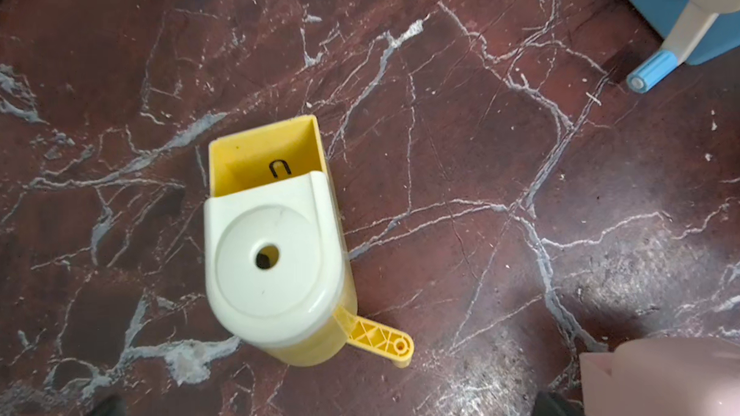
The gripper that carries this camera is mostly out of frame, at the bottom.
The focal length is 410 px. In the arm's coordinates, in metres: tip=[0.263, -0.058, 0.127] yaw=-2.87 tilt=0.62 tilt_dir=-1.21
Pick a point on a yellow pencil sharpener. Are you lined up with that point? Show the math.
Yellow pencil sharpener: pixel (280, 288)
Where the gripper would land if it went straight down: (343, 333)
Offset right in the image ≈ -0.019 m
Offset up in the image ≈ 0.023 m
Image right, in the arm's axes = (cos(yaw), sin(yaw)) = (cos(-2.87), sin(-2.87)) = (-0.963, -0.268)
Image up, in the arm's axes = (-sin(yaw), cos(yaw)) = (0.268, -0.963)
Move = offset right × image right + offset up × image up = -0.019 × (-0.963, -0.268) + 0.023 × (0.268, -0.963) = (0.024, -0.017) m
New position = tip + move = (0.263, -0.058) + (0.024, -0.017) = (0.287, -0.075) m
Length of the move = √(0.024² + (-0.017)²) = 0.029 m
Lined up (within 0.02 m)? 0.029 ≥ 0.02, so no
